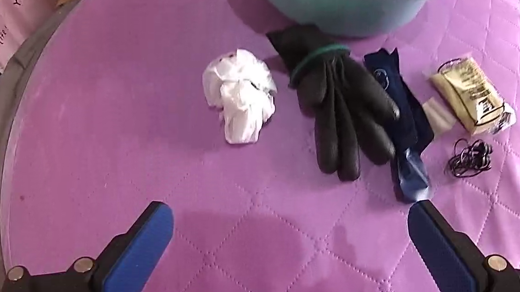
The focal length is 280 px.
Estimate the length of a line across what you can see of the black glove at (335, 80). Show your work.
Physical size ≈ 12.6 cm
Opposite edges: (315, 27), (365, 156)
Size in pixels = sqrt((365 - 315)^2 + (156 - 27)^2) = 138 px
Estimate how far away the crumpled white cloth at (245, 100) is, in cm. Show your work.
Physical size ≈ 7.0 cm
Opposite edges: (223, 54), (260, 130)
Size in pixels = sqrt((260 - 223)^2 + (130 - 54)^2) = 85 px
Depth = focal length * physical size / size in pixels = 280 * 7.0 / 85 = 23.1 cm
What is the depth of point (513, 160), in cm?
22.2
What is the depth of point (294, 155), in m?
0.235
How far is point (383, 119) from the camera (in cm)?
22.4
